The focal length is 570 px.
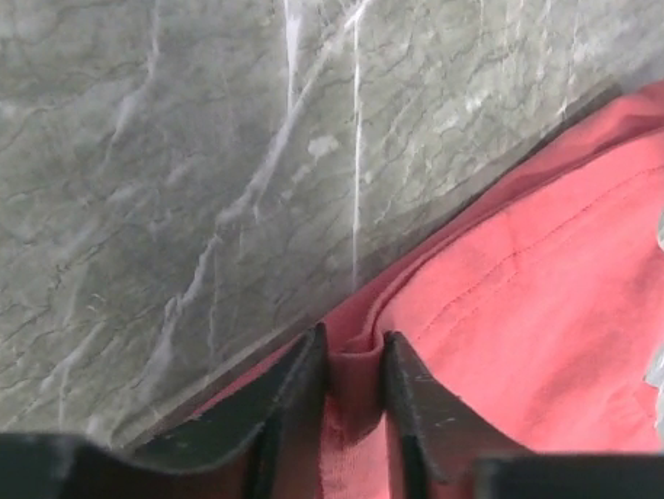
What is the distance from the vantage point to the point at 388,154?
6.52 inches

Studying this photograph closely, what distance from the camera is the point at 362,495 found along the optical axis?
160 millimetres

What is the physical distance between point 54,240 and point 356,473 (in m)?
0.10

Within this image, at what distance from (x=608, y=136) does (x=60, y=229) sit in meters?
0.18

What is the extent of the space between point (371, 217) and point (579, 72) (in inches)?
4.19

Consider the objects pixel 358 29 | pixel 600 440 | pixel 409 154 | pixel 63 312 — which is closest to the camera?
pixel 63 312

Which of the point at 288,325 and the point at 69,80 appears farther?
the point at 288,325

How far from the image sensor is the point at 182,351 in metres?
0.14

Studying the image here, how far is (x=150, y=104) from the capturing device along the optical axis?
123 millimetres

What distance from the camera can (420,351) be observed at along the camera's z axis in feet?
0.55

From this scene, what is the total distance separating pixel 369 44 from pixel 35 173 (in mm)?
86

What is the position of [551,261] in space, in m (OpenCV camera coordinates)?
(0.076, 0.004, 0.192)

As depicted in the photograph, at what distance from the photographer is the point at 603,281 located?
219mm

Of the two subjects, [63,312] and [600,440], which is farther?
[600,440]

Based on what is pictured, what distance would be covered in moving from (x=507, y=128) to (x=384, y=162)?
0.06 metres

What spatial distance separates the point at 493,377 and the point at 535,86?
102 millimetres

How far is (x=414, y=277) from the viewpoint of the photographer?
0.535ft

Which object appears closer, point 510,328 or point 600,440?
point 510,328

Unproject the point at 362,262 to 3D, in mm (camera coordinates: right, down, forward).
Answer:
(10, 4, 173)

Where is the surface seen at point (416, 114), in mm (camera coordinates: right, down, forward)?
(25, -40, 168)

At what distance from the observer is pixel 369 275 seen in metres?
0.18

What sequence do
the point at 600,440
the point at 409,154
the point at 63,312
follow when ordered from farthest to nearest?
the point at 600,440 → the point at 409,154 → the point at 63,312

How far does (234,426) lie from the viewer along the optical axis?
0.273 feet
